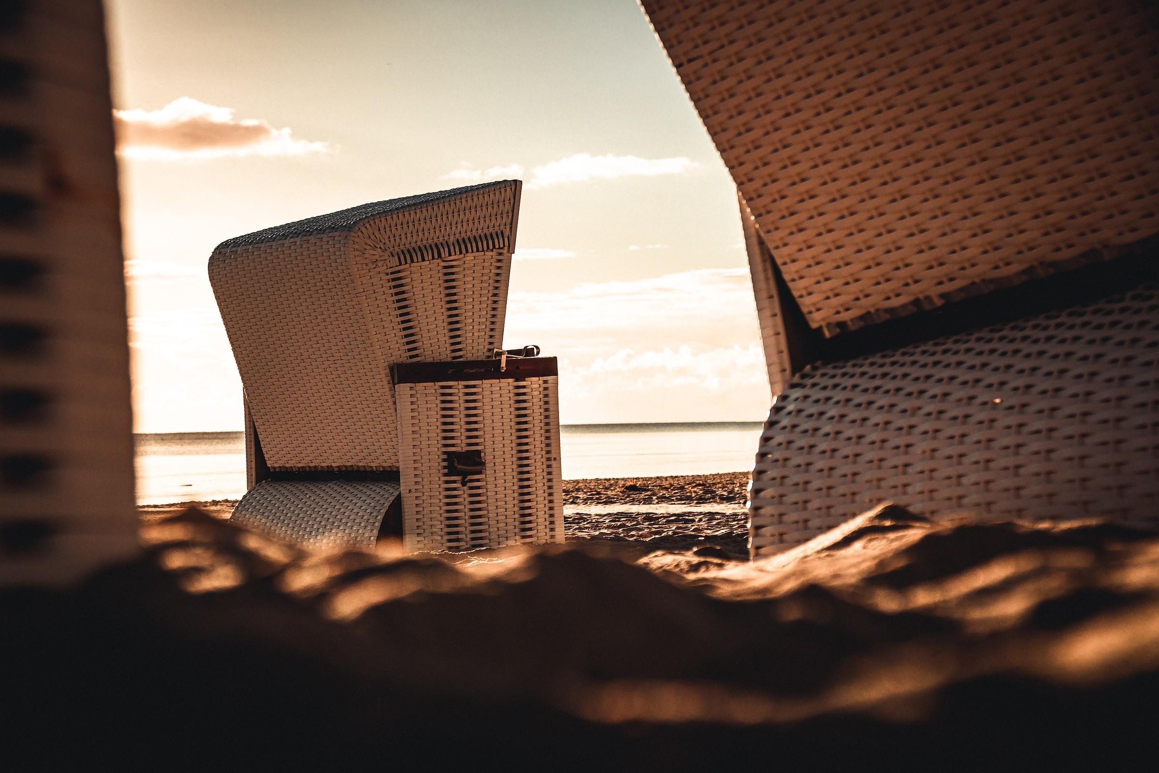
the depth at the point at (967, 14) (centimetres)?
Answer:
approximately 246.8 cm
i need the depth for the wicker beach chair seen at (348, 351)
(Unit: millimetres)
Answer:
approximately 4410 mm
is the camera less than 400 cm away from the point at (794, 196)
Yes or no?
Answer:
yes
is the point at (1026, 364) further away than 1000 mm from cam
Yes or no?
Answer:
yes
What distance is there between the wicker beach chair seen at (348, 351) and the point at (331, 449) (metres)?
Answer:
approximately 0.510 m
